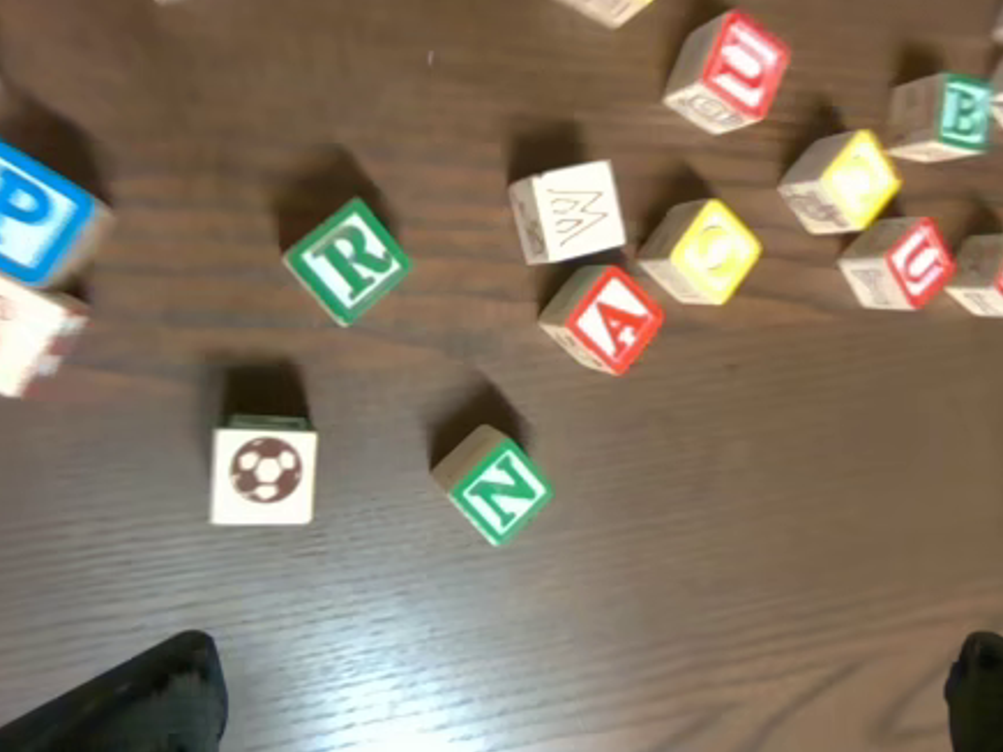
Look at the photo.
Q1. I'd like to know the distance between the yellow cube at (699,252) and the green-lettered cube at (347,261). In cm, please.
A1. 12.8 centimetres

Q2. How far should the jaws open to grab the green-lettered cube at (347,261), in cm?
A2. 3.0 centimetres

